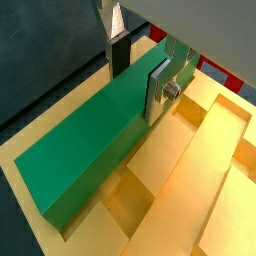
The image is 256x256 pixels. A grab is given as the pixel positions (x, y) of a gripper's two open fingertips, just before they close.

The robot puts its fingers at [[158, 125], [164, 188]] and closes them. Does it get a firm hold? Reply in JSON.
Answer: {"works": false, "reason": "too_narrow"}

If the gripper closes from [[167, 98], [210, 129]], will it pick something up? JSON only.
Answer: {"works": false, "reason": "misses"}

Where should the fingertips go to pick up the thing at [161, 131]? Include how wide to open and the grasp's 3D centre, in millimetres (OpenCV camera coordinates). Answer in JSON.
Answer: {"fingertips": [[139, 133], [185, 176]], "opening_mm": 56, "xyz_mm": [37, 19, 159]}

